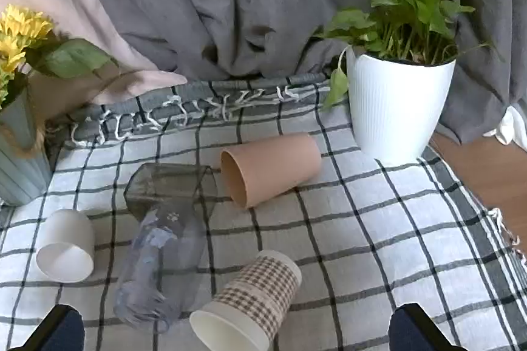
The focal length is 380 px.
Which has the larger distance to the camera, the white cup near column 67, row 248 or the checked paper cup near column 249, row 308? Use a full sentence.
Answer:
Seen from the camera, of the white cup near column 67, row 248 and the checked paper cup near column 249, row 308 the further one is the white cup.
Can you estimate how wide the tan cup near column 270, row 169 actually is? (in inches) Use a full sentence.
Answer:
The span of the tan cup near column 270, row 169 from edge to edge is 2.6 in.
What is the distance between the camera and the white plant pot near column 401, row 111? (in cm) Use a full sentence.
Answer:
In this image, the depth of the white plant pot near column 401, row 111 is roughly 40.3 cm.
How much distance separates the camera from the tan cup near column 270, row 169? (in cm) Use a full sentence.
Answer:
The camera is separated from the tan cup near column 270, row 169 by 41.5 cm.
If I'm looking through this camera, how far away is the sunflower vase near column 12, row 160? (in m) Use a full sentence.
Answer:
Relative to the camera, the sunflower vase near column 12, row 160 sits at a depth of 0.454 m.
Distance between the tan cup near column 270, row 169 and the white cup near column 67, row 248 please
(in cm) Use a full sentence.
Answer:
The segment joining the tan cup near column 270, row 169 and the white cup near column 67, row 248 has a length of 23.9 cm.
